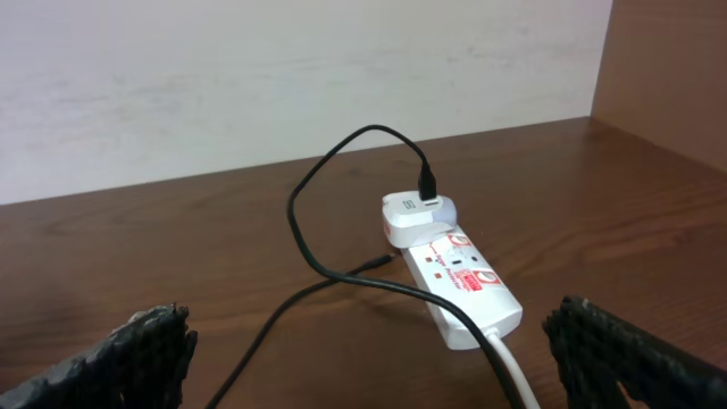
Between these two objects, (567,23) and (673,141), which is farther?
(567,23)

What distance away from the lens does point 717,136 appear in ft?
1.540

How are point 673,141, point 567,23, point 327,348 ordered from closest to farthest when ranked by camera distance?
point 327,348, point 673,141, point 567,23

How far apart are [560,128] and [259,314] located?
1.850 feet

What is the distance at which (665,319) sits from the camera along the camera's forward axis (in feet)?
0.922

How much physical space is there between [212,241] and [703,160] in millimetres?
638

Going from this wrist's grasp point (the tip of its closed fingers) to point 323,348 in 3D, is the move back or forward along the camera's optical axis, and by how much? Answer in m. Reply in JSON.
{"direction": "forward", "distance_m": 0.195}

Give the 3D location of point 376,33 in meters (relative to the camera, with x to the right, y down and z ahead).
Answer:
(0.024, -0.247, 0.536)

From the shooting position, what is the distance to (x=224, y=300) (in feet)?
1.130

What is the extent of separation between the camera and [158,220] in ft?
1.574

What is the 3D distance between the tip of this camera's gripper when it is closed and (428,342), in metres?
0.210

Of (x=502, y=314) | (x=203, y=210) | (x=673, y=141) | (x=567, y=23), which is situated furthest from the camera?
(x=567, y=23)

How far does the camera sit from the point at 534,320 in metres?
0.290

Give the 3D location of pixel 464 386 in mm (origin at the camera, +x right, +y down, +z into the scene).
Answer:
(71, 126, 252)

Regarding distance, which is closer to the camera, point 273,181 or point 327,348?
point 327,348

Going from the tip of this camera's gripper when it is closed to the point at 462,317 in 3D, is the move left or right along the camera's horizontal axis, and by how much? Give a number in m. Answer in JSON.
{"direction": "right", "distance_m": 0.072}

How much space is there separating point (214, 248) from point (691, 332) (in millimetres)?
437

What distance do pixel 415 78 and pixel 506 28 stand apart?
160 mm

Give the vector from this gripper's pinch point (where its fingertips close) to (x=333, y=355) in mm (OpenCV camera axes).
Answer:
(-20, 83, 189)

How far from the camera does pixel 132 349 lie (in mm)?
75

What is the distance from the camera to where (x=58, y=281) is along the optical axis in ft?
1.284

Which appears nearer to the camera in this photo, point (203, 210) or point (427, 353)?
point (427, 353)

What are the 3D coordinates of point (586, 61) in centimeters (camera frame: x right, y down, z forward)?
(38.5, -23.9, 62.0)

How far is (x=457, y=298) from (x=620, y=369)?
0.214 meters

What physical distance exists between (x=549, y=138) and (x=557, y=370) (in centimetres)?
58.6

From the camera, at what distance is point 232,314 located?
12.98 inches

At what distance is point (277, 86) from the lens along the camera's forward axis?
1.788 feet
